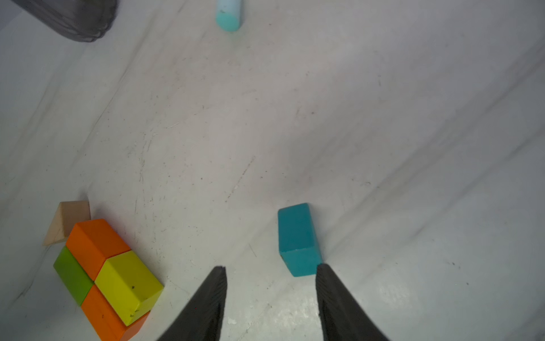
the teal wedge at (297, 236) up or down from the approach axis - down
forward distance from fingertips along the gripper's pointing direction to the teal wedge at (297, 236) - 0.055 meters
